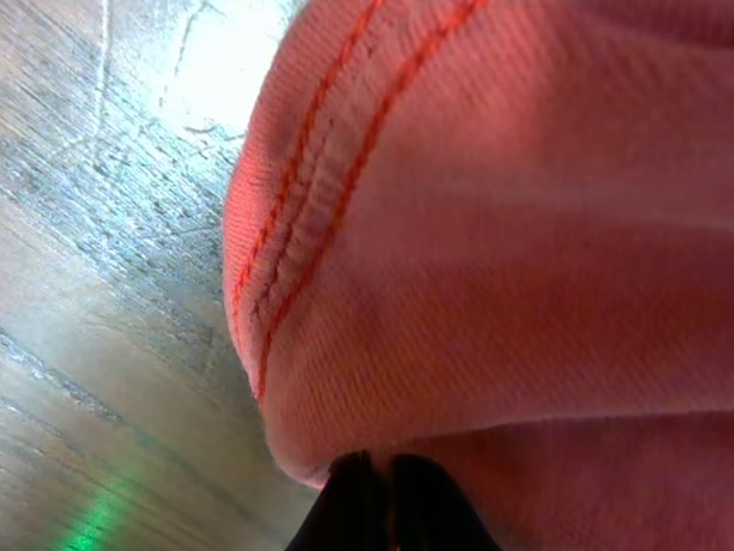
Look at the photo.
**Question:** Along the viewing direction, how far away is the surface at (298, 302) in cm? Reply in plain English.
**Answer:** The camera is 7.8 cm from the surface at (298, 302).

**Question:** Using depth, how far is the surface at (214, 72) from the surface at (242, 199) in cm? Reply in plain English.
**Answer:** 1.6 cm or so.

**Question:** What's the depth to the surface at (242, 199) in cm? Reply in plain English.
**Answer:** Close to 7.2 cm.

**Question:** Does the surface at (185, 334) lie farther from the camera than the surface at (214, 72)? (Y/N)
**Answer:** Y.

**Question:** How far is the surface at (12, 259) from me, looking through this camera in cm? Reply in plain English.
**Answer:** 8.4 cm, roughly.

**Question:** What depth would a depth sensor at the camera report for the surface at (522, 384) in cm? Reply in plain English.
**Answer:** Roughly 7.3 cm.

